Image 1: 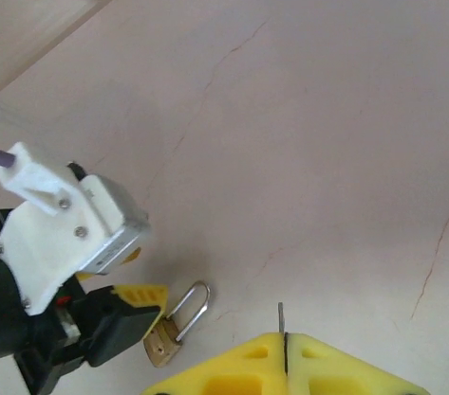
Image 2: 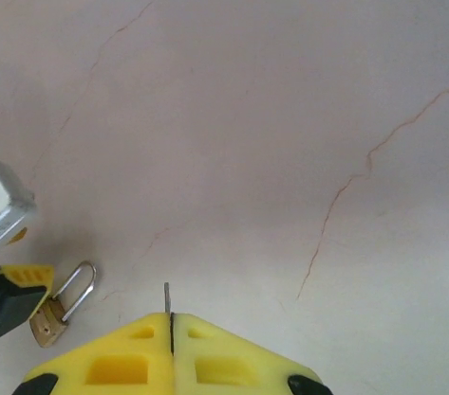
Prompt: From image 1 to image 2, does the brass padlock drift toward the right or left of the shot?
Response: Left.

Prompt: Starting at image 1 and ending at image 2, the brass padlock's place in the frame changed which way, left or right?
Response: Left.

